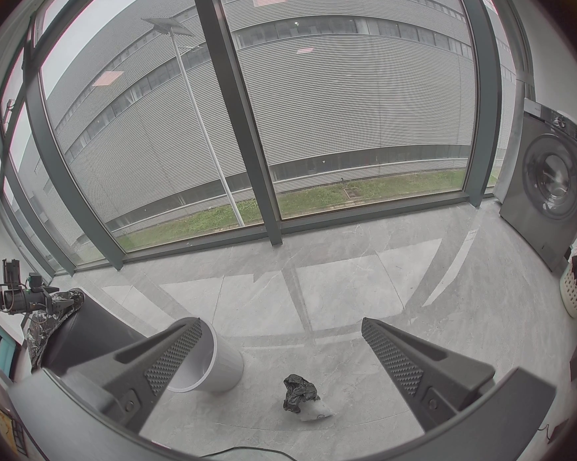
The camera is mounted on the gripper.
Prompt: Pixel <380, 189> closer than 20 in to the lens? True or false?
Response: False

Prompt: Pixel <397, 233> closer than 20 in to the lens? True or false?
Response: False

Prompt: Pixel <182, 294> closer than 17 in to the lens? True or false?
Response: False

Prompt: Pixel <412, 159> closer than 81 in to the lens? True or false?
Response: True

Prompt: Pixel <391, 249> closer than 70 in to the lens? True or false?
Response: True

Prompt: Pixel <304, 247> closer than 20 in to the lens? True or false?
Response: False

